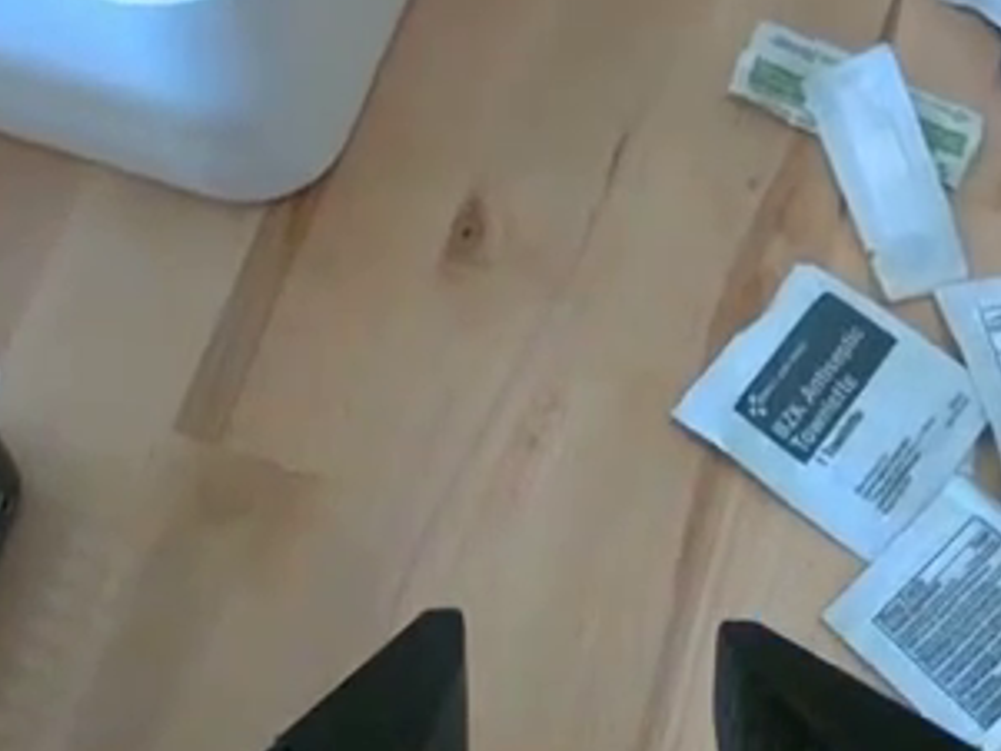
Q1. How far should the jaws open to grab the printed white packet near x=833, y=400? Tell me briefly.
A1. That'd be about 5.5 cm.

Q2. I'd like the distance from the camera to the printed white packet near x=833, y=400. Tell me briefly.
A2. It's roughly 23.9 cm from the lens.

